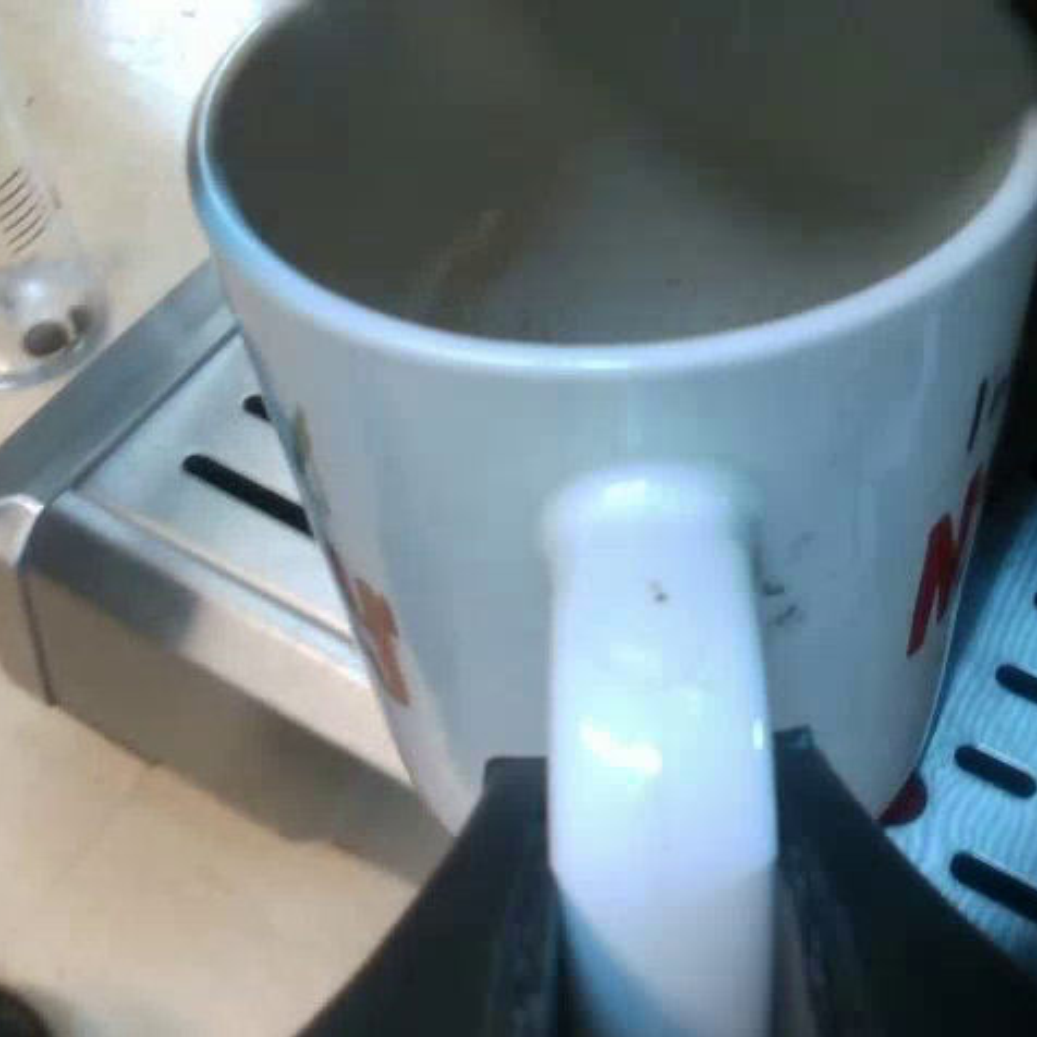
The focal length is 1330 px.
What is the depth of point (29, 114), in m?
0.35
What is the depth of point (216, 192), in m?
0.13
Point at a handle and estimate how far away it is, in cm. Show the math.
Location: (663, 818)
Endpoints: (551, 756), (769, 754)
Apparent size = √((769 - 551)² + (756 - 754)²) = 218 px
Real size ≈ 1.5 cm
Depth = focal length · real size / apparent size = 1330 · 1.5 / 218 = 9.2 cm
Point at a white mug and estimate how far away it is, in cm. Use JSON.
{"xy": [635, 295], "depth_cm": 18.4}
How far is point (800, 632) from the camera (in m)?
0.14
